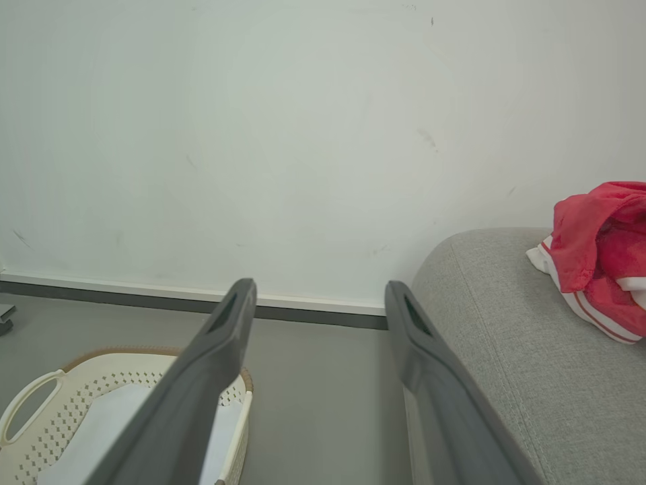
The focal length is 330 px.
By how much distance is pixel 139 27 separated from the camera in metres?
0.535

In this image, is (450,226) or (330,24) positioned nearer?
(330,24)

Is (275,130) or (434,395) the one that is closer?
(434,395)

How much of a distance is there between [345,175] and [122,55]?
42.1cm

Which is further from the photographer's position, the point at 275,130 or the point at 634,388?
the point at 275,130

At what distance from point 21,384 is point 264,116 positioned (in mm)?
701

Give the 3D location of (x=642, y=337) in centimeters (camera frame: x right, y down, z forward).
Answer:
(26.2, 7.6, 25.0)

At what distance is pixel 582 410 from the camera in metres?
0.216

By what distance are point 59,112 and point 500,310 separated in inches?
31.21

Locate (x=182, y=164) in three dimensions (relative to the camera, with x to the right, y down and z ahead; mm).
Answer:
(-267, -147, 634)

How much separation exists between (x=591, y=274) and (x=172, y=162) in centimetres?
65.5

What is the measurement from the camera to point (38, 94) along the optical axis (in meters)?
0.602

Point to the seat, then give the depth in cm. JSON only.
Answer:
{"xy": [567, 391], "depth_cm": 23.1}

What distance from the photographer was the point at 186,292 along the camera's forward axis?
77.2 cm

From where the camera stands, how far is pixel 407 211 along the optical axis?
0.625 meters

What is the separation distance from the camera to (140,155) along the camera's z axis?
2.083 feet

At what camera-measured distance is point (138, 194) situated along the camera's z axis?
26.54 inches

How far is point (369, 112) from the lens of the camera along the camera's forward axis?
1.817ft
